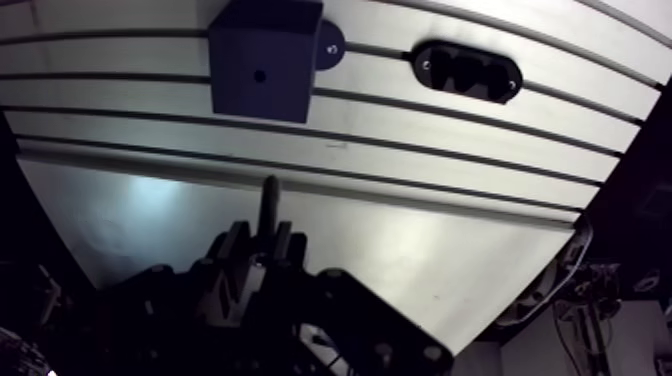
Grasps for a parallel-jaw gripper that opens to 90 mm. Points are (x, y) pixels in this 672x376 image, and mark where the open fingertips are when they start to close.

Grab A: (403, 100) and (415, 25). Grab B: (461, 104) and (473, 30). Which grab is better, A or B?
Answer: B

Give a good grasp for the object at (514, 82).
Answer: [[468, 105], [476, 32]]

